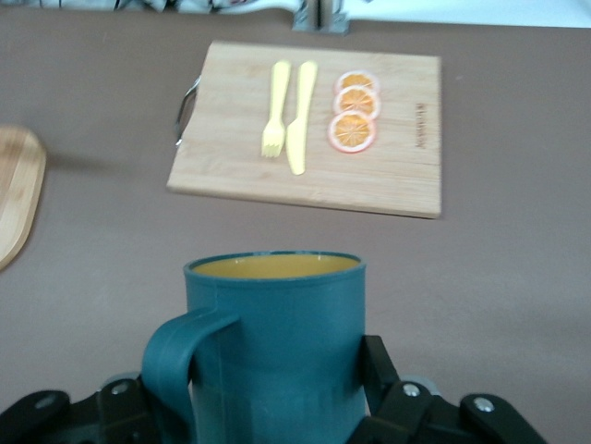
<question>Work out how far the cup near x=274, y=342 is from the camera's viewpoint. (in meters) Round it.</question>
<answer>about 0.12 meters</answer>
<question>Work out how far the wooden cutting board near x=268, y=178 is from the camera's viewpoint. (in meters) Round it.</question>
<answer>about 0.44 meters</answer>
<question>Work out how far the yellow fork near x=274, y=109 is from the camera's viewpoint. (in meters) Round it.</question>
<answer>about 0.46 meters</answer>
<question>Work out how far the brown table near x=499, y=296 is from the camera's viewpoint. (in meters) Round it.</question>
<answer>about 0.38 meters</answer>
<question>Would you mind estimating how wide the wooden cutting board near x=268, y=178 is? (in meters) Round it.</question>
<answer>about 0.32 meters</answer>
